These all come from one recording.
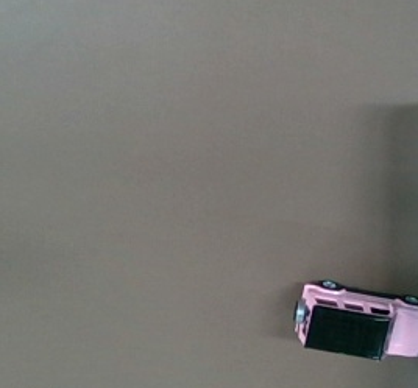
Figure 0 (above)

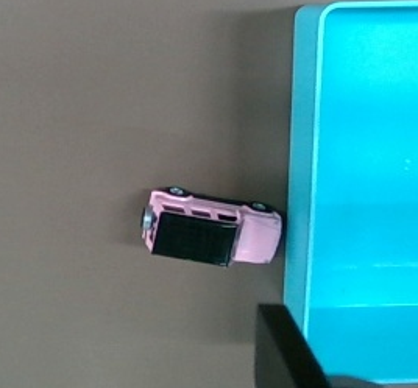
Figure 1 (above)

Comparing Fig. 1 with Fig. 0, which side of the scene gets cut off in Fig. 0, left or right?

Right.

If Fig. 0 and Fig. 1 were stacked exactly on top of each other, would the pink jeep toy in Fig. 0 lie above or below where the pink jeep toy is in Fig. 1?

Below.

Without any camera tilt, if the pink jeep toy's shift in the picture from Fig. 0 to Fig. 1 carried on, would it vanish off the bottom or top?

Top.

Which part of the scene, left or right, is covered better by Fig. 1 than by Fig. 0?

Right.

